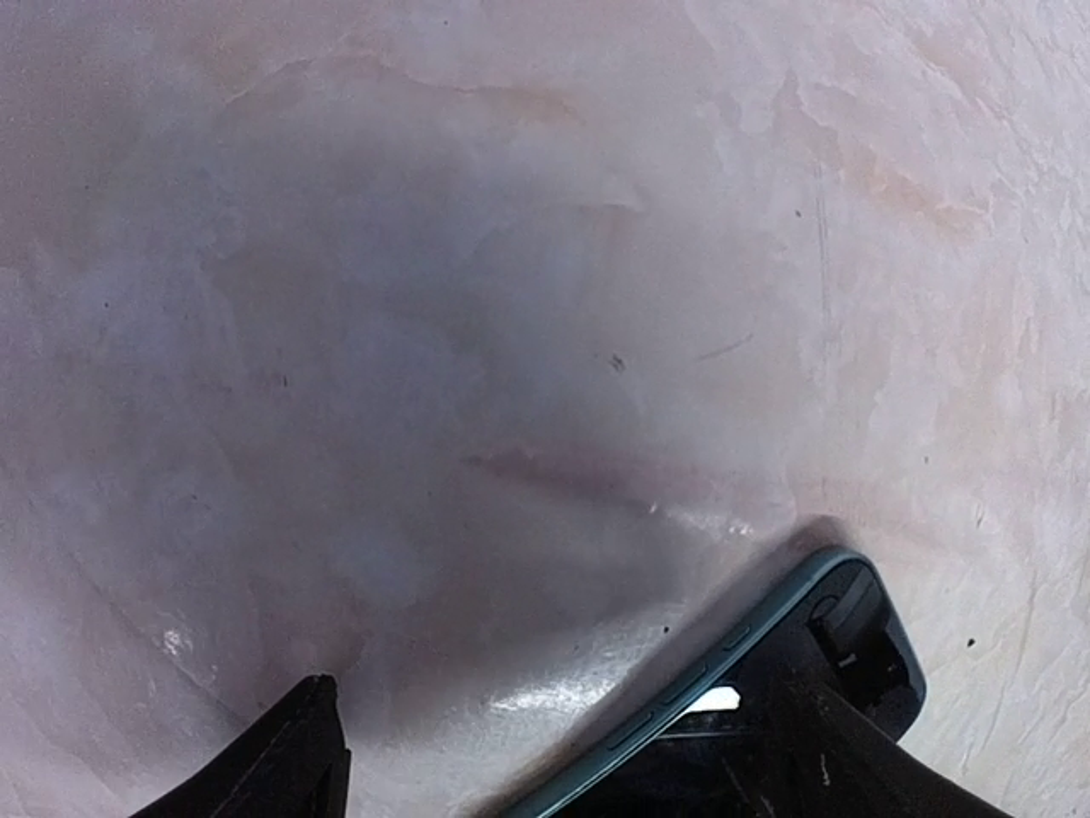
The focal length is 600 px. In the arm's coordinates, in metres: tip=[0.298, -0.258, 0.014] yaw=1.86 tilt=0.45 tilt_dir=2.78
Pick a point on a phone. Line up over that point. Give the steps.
Phone: pixel (826, 622)
Where the gripper would land: (532, 669)
Error right in the picture ≈ 0.065 m
Error up in the picture ≈ 0.000 m
Picture right, in the arm's axes = (cos(yaw), sin(yaw)) = (cos(1.86), sin(1.86)) = (-0.285, 0.958)
Picture up, in the arm's axes = (-sin(yaw), cos(yaw)) = (-0.958, -0.285)
Move = error right × picture right + error up × picture up = 0.065 × (-0.285, 0.958) + 0.000 × (-0.958, -0.285) = (-0.019, 0.062) m
New position = tip + move = (0.298, -0.258) + (-0.019, 0.062) = (0.279, -0.196) m
Length of the move = √((-0.019)² + 0.062²) = 0.065 m
Lined up before the move (within 0.02 m)? 0.065 ≥ 0.02, so no
